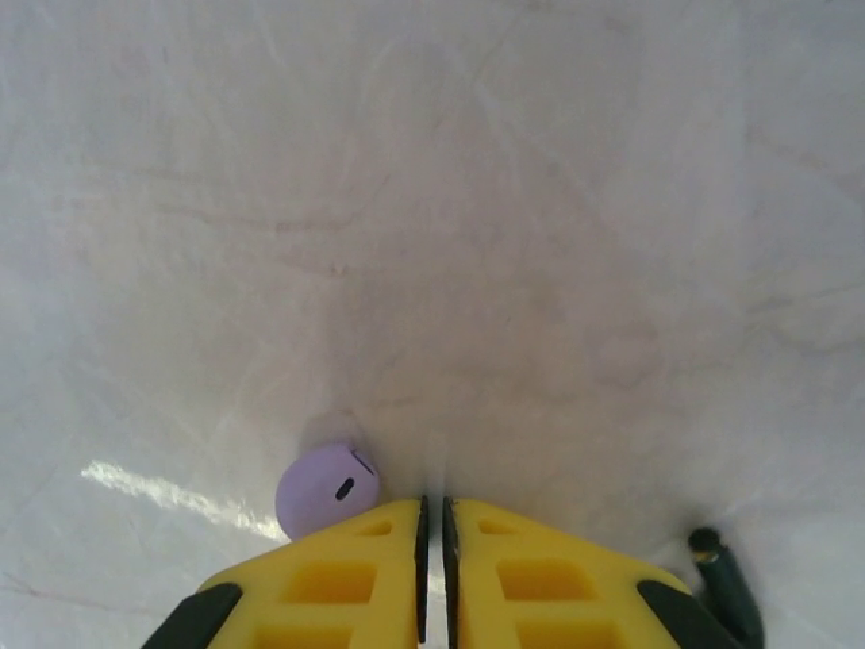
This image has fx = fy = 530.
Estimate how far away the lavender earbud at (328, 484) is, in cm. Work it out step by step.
True size: about 1.7 cm
Edges: (276, 505), (371, 467)
Size in the image = sqrt((371 - 276)^2 + (505 - 467)^2) = 102 px
Distance = focal length * true size / size in the image = 530 * 1.7 / 102 = 8.8 cm
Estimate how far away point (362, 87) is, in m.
0.07
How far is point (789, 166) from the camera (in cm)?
6.4
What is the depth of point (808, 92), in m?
0.06
